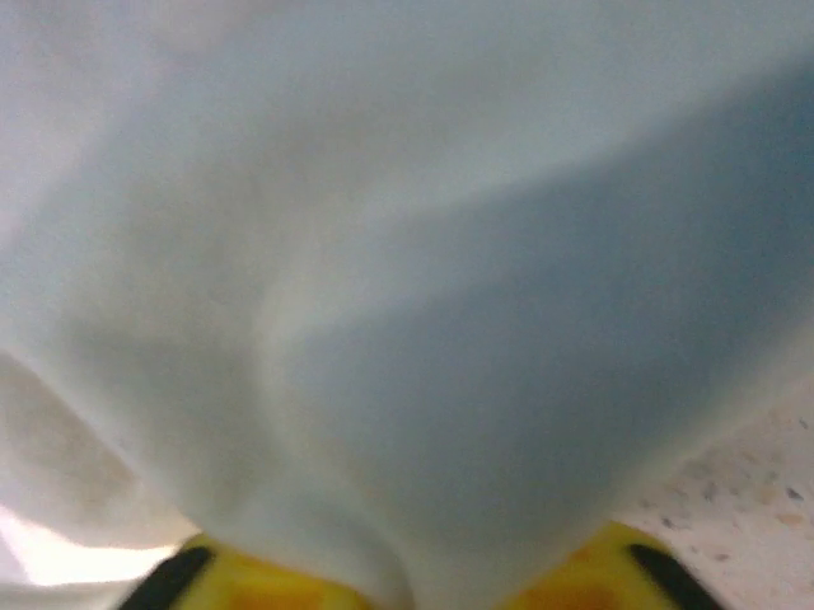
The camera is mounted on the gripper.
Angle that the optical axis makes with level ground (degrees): 68 deg
